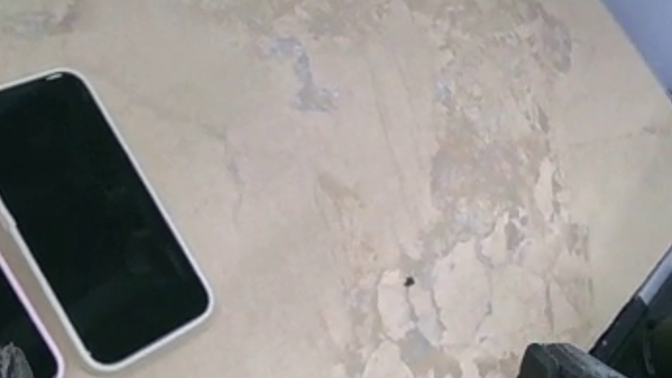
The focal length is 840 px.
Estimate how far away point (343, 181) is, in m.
0.514
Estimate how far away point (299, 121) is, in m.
0.513
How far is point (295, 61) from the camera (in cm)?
53.0
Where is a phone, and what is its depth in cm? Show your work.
Location: (66, 187)
Edge pixels: (8, 86), (161, 346)
Apparent span = √((161 − 8)² + (346 − 86)²) = 302 px
Real span ≈ 14.9 cm
Depth = focal length × real span / apparent span = 840 × 14.9 / 302 = 41.4 cm
